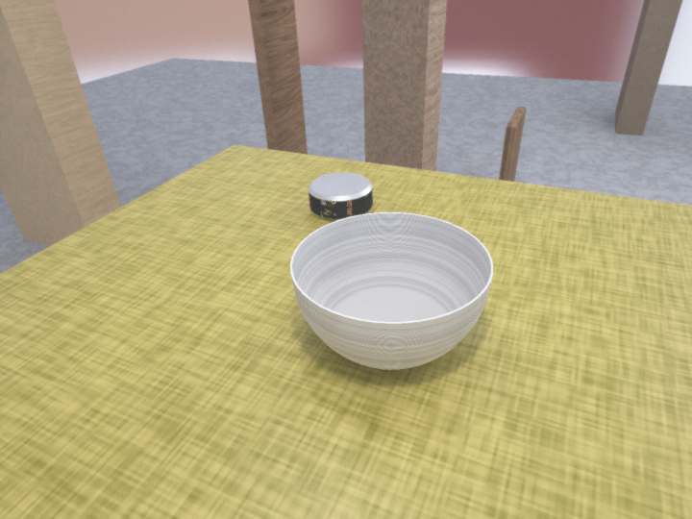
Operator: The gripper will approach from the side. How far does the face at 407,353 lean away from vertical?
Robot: 16°.
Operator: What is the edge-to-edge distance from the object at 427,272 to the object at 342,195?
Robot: 13.5 cm.
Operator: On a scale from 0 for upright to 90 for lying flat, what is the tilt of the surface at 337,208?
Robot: 0°.
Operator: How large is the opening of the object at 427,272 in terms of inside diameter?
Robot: 16.2 cm.
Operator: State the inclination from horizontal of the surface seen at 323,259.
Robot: 76°.
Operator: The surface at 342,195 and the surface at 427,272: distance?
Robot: 18.2 cm.
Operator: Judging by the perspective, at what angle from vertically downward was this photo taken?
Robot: 57°.
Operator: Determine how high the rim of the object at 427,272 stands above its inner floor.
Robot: 7.2 cm.
